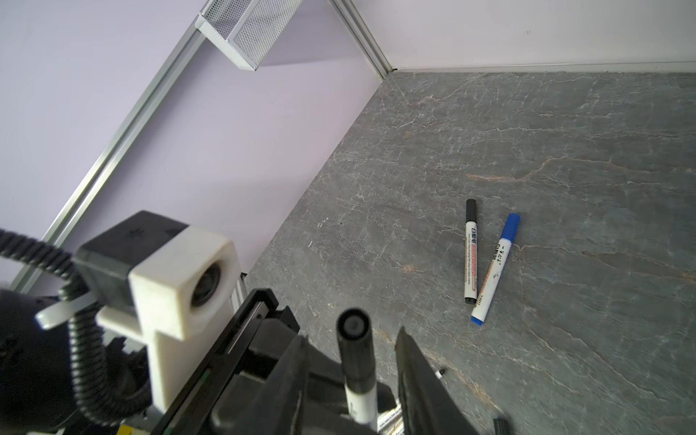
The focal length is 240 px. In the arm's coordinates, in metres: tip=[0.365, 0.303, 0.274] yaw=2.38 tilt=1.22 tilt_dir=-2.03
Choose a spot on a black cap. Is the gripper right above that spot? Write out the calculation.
Black cap: at (353, 328)
Going straight down, the gripper lands at: (502, 382)
Gap right in the image ≈ 0.011 m, ignoring height (the point only appears left of the landing spot because of the viewpoint)
Gap up in the image ≈ 0.003 m
Image right, in the arm's axes = (cos(yaw), sin(yaw)) = (cos(2.38), sin(2.38)) = (-0.724, 0.690)
Image up, in the arm's axes = (-sin(yaw), cos(yaw)) = (-0.690, -0.724)
Move = gap right * image right + gap up * image up = 0.011 * (-0.724, 0.690) + 0.003 * (-0.690, -0.724) = (-0.010, 0.005) m
New position = tip + move = (0.365, 0.303) + (-0.010, 0.005) = (0.355, 0.308) m
Distance to move = sqrt((-0.010)^2 + 0.005^2) = 0.011 m
Lined up (within 0.02 m)? 0.011 < 0.02, so yes
